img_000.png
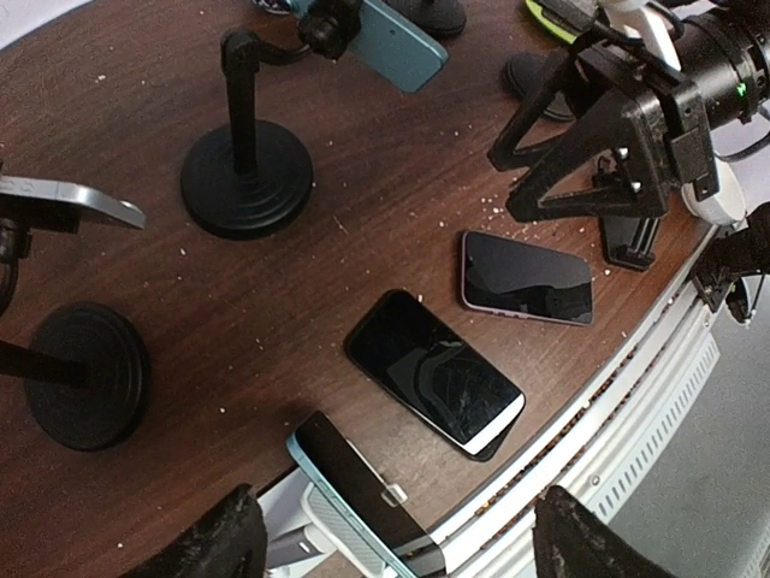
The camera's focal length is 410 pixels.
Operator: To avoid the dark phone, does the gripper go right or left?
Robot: left
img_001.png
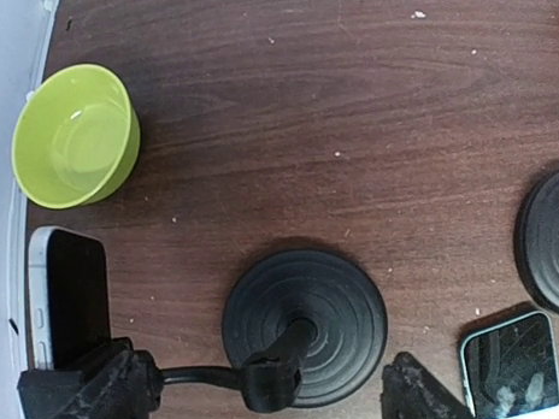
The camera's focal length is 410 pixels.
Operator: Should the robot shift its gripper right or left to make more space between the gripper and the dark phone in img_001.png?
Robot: left
